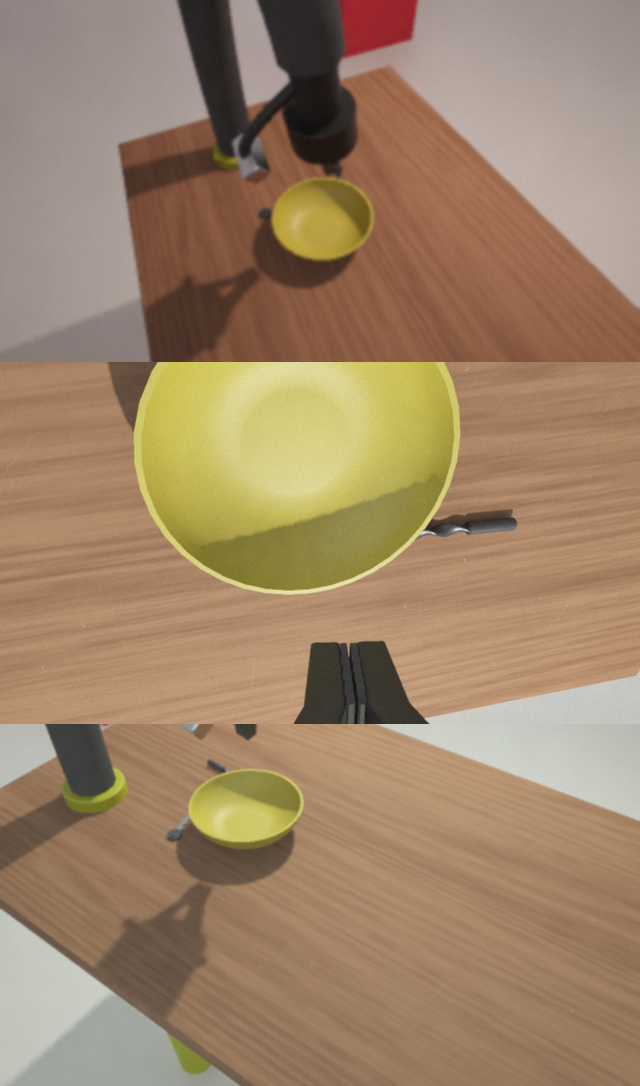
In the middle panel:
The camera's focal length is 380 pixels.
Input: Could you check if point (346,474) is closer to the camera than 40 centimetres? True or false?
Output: True
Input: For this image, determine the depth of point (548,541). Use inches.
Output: Around 11.8 inches.
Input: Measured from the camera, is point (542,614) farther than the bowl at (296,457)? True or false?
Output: True
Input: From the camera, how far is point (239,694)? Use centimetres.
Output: Roughly 34.2 centimetres.
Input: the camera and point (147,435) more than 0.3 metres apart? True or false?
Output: False
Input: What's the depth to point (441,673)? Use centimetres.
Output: Close to 37.8 centimetres.
